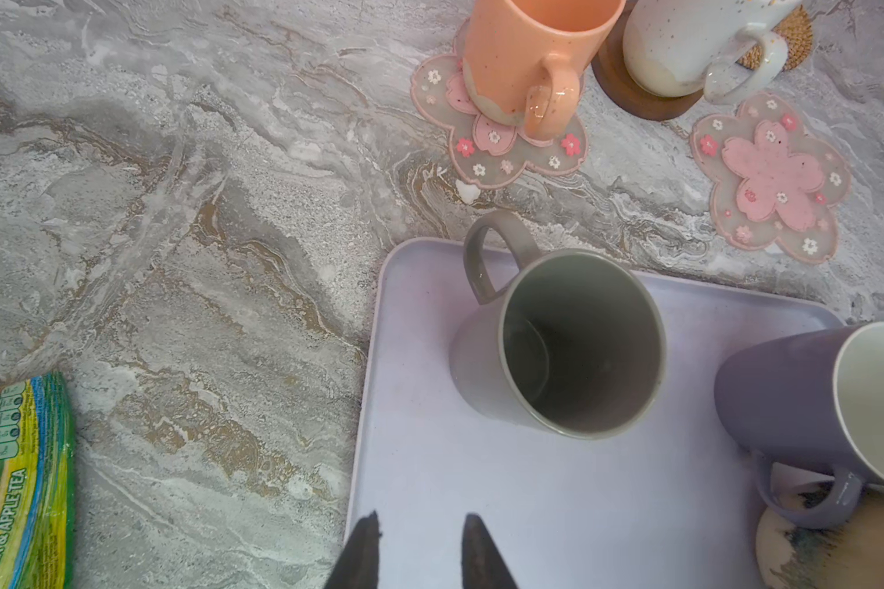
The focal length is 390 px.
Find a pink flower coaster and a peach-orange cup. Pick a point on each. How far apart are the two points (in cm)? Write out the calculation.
Pink flower coaster: at (493, 150), depth ≈ 32.0 cm
Peach-orange cup: at (562, 15), depth ≈ 29.5 cm
Offset across the image ≈ 9.9 cm
Depth offset = 32.0 - 29.5 = 2.5 cm
Distance = sqrt(offset across the image^2 + depth offset^2) = sqrt(9.9^2 + 2.5^2) = 10.2 cm
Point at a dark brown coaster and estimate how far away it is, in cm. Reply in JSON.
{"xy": [652, 107], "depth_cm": 33.8}
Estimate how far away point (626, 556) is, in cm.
27.0
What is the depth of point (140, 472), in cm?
24.7
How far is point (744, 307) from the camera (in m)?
0.318
